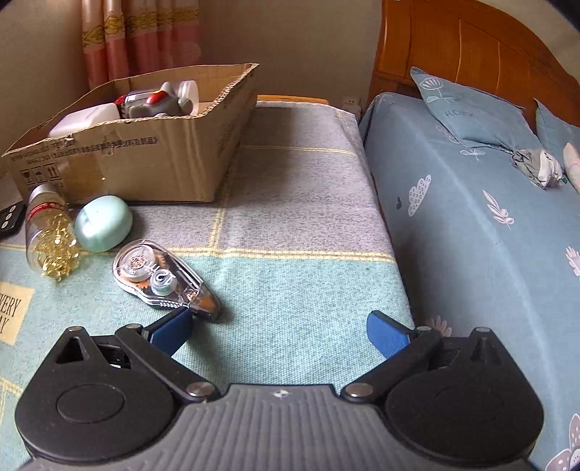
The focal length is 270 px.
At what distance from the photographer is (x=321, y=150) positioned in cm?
29.3

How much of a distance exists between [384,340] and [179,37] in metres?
1.000

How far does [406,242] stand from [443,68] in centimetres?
83.0

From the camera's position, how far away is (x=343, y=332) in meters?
0.153

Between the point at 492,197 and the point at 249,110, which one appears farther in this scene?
the point at 492,197

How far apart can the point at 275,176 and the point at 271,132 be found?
101mm

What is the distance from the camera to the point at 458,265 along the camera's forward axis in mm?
474

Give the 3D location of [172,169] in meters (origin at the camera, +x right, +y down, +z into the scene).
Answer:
(-0.081, -0.059, 0.186)

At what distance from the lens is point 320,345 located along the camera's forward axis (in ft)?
0.484

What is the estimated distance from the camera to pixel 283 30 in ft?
2.913

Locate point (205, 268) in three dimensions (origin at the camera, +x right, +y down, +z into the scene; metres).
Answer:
(-0.051, 0.014, 0.179)

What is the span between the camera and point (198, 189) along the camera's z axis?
0.199m

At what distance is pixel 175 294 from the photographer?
0.151 m

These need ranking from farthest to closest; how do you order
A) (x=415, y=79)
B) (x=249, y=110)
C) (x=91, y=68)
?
(x=415, y=79)
(x=91, y=68)
(x=249, y=110)

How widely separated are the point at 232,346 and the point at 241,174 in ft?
0.548

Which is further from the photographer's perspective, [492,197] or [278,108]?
[492,197]

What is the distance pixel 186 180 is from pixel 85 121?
179 millimetres

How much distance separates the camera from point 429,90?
30.70 inches

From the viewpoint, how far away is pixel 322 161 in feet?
0.904

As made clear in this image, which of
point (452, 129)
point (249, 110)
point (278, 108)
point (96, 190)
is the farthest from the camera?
point (452, 129)

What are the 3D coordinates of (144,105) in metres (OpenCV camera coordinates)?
(-0.109, -0.115, 0.175)

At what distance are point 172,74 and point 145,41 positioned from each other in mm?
343

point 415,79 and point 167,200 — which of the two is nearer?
point 167,200
